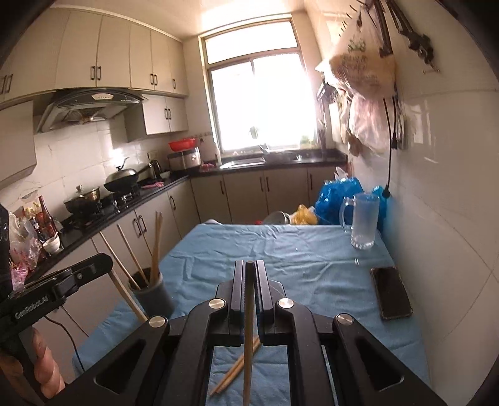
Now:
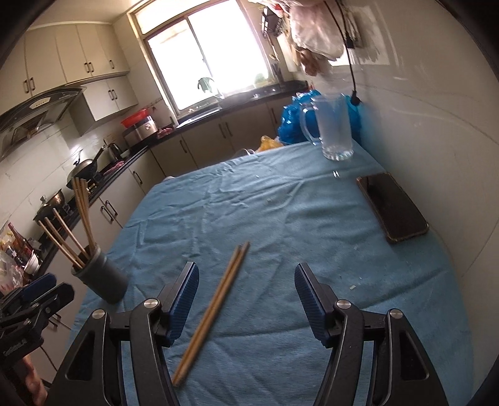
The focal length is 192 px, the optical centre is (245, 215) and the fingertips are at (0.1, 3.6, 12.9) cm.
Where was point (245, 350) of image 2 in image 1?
[276, 373]
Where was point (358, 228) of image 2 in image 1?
[363, 306]
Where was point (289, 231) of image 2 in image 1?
[316, 300]
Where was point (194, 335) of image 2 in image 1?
[238, 360]
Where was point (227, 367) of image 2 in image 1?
[261, 382]
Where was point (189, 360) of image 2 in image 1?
[231, 376]
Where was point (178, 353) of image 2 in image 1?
[222, 370]
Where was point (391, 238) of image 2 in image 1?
[383, 316]
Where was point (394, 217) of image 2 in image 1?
[390, 302]
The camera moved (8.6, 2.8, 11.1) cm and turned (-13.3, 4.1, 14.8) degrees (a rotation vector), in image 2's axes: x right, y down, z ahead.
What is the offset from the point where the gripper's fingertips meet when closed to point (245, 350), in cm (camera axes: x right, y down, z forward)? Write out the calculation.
Match in image 1: (276, 373)
Lens distortion: too large to triangulate
Depth by eye ~ 17.4 cm
Right of the camera ~ 0.0 cm
Down from the camera ~ 14.8 cm
Offset = (right, down, depth) - fingertips = (0.0, 14.8, 17.4) - (0.1, 3.6, 12.9) = (-0.1, 11.2, 4.5) cm
Would the fingertips close on that exact spot? no
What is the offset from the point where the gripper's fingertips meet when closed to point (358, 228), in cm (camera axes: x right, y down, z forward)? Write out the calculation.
Match in image 1: (363, 306)
Lens distortion: too large to triangulate
Depth by eye ~ 24.8 cm
Right of the camera ~ 16.6 cm
Down from the camera ~ 1.8 cm
Offset = (right, down, depth) - fingertips = (16.6, 1.8, 24.8) - (0.1, 3.6, 12.9) = (16.5, -1.8, 11.9) cm
Would the fingertips close on that exact spot? no
